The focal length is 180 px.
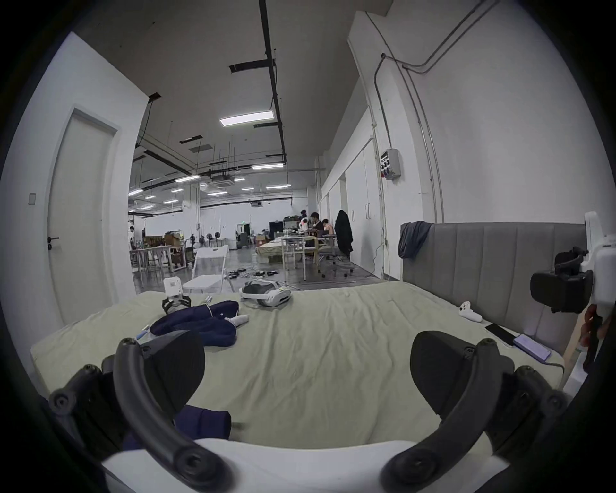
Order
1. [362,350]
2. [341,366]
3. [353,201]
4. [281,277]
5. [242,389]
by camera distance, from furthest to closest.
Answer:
[353,201]
[281,277]
[362,350]
[341,366]
[242,389]

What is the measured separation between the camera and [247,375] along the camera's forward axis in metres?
0.39

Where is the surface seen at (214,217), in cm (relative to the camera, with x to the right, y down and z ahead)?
(-326.9, -103.0, 579.5)

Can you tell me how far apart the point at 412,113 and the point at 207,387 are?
9.303 feet

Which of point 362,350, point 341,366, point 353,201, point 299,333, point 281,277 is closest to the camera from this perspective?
point 341,366

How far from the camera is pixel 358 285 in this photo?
268.5 cm

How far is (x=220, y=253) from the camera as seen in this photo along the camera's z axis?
6.071ft

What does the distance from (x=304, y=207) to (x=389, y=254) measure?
3994mm

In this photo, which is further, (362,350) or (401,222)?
(401,222)

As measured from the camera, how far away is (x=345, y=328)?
0.63m

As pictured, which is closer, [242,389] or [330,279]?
[242,389]

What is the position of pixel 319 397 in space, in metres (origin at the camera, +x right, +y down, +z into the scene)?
(0.026, 0.334, 0.316)

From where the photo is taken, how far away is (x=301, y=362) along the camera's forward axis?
1.477 ft

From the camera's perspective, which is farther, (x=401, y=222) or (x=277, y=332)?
(x=401, y=222)

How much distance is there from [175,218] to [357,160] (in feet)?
20.93

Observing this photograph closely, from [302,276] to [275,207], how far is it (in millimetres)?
3257

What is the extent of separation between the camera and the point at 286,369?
0.42 m

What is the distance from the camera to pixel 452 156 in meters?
1.54

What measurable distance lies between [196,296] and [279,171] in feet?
18.61

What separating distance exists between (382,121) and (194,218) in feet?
20.69

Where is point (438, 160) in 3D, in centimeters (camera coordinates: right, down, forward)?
(154.7, -102.4, 164.7)

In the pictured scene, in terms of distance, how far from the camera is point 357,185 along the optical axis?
3681 millimetres

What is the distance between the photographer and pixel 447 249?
71.5 cm
